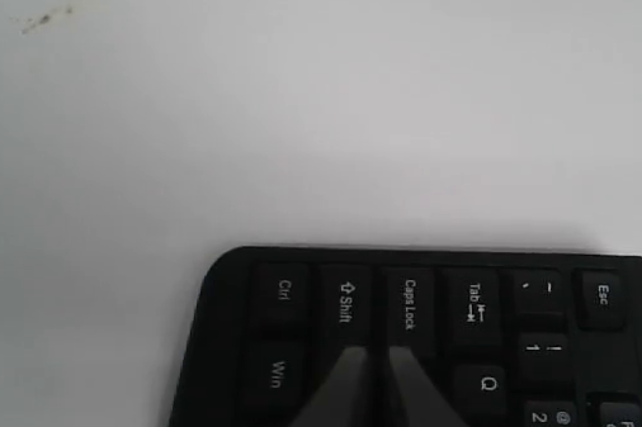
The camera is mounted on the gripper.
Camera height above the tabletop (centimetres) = 19
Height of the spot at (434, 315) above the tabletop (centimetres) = 2
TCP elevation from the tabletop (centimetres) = 7
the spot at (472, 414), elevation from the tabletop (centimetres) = 2
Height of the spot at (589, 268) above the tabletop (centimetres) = 2
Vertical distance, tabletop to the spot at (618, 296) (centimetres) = 2
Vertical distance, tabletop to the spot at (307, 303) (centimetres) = 2
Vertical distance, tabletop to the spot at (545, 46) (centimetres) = 0
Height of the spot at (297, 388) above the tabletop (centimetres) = 2
